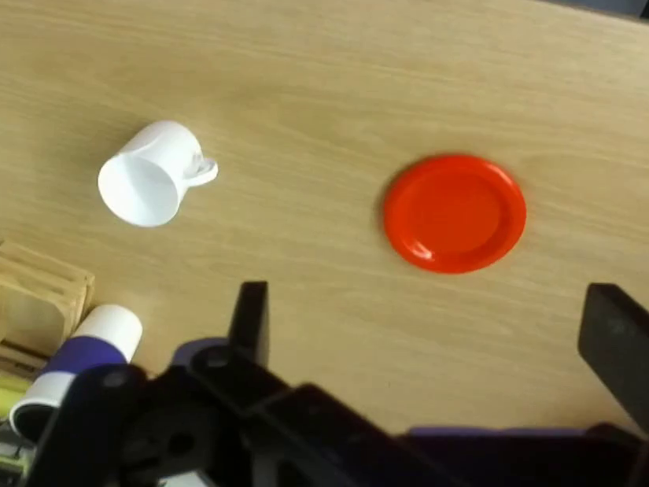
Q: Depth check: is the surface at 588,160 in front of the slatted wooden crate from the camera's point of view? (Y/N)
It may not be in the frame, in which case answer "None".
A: Y
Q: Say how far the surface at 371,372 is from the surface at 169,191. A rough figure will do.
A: 34 centimeters
